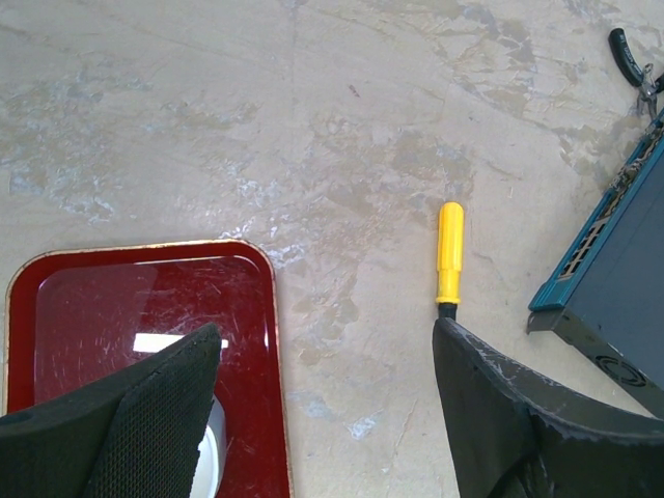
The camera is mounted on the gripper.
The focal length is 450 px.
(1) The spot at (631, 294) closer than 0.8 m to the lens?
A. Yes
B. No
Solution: A
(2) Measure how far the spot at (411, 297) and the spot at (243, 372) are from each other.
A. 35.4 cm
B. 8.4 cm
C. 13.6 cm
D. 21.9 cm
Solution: C
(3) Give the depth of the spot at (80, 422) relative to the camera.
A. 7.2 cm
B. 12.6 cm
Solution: A
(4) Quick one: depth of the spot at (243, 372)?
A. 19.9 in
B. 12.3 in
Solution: B
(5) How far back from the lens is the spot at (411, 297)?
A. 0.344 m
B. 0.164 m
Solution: A
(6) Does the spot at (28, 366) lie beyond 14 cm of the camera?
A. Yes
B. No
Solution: A
